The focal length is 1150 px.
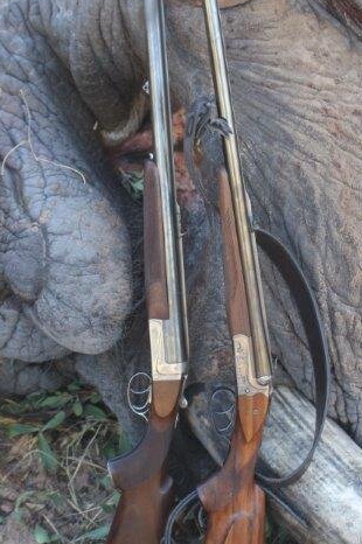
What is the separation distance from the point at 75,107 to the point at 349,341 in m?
0.95

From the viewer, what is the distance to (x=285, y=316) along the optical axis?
9.61 feet

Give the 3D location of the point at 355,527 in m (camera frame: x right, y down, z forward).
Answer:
(0.39, 0.57, 2.60)

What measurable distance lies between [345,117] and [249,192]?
0.98ft

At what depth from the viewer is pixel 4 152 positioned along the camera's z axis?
2.94 m

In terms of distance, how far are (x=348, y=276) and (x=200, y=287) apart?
1.23ft

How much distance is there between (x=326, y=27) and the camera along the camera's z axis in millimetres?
2778

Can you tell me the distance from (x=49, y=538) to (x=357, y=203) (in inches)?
50.2

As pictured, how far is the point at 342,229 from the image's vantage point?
2808mm

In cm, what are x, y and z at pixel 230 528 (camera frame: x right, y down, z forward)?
(12, 61, 276)

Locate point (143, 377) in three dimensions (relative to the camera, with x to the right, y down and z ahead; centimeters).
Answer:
(-10, 27, 297)

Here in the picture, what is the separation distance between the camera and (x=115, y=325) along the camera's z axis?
9.50ft

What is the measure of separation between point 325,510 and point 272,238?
64cm

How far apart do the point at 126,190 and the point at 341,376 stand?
2.60 ft

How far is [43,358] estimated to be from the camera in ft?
10.5

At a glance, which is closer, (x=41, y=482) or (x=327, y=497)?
(x=327, y=497)

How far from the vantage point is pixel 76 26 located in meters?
2.88

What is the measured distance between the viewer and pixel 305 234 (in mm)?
2831

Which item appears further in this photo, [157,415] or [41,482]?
[41,482]

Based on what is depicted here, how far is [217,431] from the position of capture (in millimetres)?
2889
